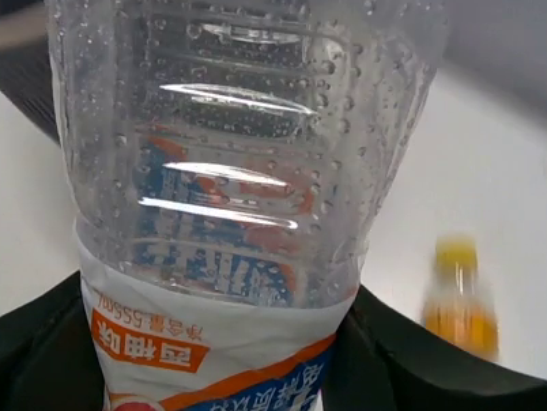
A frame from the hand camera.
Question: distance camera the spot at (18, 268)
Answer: I'd estimate 0.515 meters.

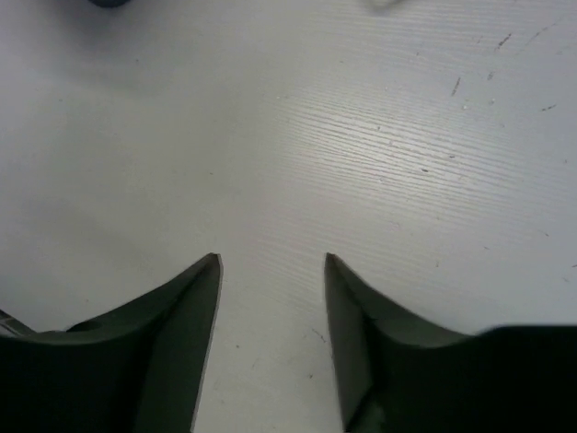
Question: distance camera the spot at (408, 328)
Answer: I'd estimate 0.075 meters.

